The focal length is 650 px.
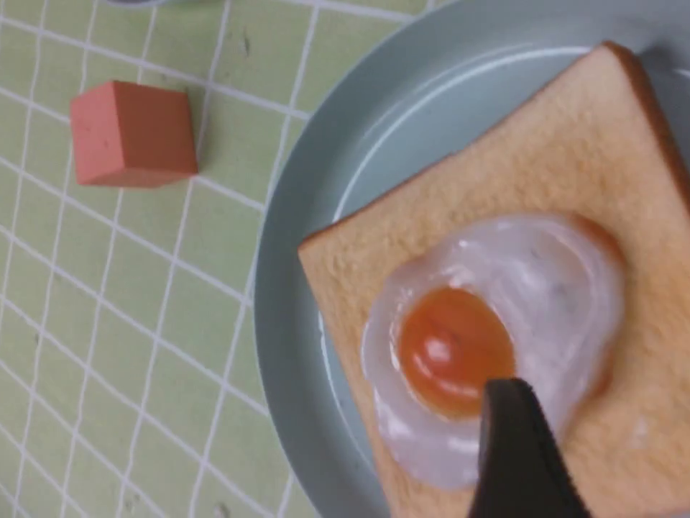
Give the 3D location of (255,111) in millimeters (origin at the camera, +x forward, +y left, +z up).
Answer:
(260, 35, 58)

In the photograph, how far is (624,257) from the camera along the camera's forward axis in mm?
156

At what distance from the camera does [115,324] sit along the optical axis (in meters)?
0.326

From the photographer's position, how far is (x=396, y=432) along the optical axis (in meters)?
0.193

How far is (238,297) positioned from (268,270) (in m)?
0.042

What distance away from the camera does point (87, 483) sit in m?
0.347

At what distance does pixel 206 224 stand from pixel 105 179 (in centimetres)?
4.4

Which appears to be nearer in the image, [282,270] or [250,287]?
[282,270]

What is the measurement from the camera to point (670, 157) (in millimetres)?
150

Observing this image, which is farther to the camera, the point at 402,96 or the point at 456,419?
the point at 402,96

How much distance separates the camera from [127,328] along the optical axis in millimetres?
319

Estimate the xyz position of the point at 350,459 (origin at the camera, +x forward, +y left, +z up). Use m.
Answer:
(0.229, -0.002, -0.071)

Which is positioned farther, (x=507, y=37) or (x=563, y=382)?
(x=507, y=37)

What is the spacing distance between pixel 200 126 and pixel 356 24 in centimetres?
8.8

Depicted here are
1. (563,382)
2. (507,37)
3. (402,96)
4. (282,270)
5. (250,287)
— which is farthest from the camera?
(250,287)

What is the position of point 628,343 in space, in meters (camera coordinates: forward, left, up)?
(0.156, -0.069, -0.020)

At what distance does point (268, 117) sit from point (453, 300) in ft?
0.385

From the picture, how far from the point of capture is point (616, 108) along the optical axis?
0.156 m

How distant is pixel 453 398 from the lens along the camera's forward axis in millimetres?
180

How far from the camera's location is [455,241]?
0.182m

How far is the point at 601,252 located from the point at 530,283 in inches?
0.74

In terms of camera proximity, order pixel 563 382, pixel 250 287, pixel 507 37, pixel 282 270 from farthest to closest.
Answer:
pixel 250 287, pixel 282 270, pixel 507 37, pixel 563 382
